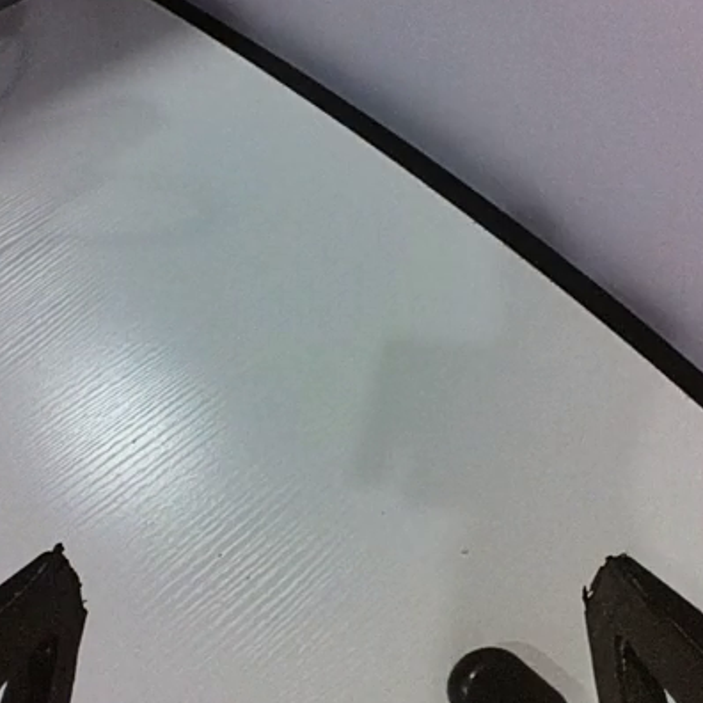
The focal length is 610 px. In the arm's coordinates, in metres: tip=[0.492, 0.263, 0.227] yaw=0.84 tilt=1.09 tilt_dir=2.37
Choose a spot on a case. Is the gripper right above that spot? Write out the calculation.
Case: at (505, 684)
Going straight down, the gripper lands at: (307, 652)
Offset right in the image ≈ 0.090 m
Offset up in the image ≈ -0.020 m
Image right, in the arm's axes = (cos(yaw), sin(yaw)) = (cos(0.84), sin(0.84)) = (0.667, 0.745)
Image up, in the arm's axes = (-sin(yaw), cos(yaw)) = (-0.745, 0.667)
Move = offset right * image right + offset up * image up = 0.090 * (0.667, 0.745) + (-0.020) * (-0.745, 0.667) = (0.075, 0.054) m
Target = tip + move = (0.492, 0.263) + (0.075, 0.054) = (0.567, 0.317) m
Distance to move = sqrt(0.075^2 + 0.054^2) = 0.092 m
Lined up (within 0.02 m)? 0.092 >= 0.02, so no
